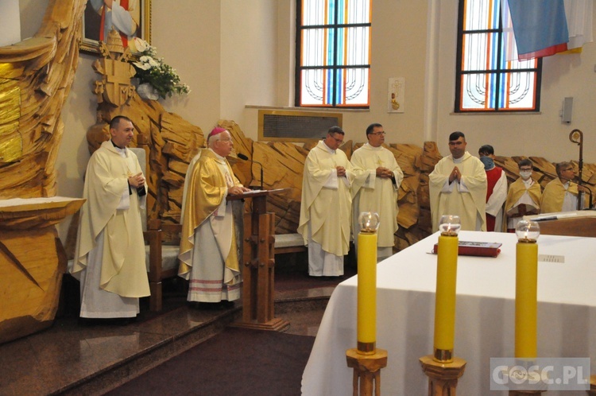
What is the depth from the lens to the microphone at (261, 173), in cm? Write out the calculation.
Edges: (243, 153), (256, 189)
Physical size across the view: about 38.5 cm
Size in pixels = sqrt((256 - 243)^2 + (189 - 153)^2) = 38 px
Focal length: about 630 px
Distance from the camera = focal length * physical size / size in pixels = 630 * 38.5 / 38 = 638.3 cm
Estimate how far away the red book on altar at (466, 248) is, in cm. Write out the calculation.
Edges: (433, 247), (500, 250)
Physical size across the view: about 26.8 cm
Size in pixels = sqrt((500 - 433)^2 + (250 - 247)^2) = 67 px
Distance from the camera = focal length * physical size / size in pixels = 630 * 26.8 / 67 = 252.0 cm
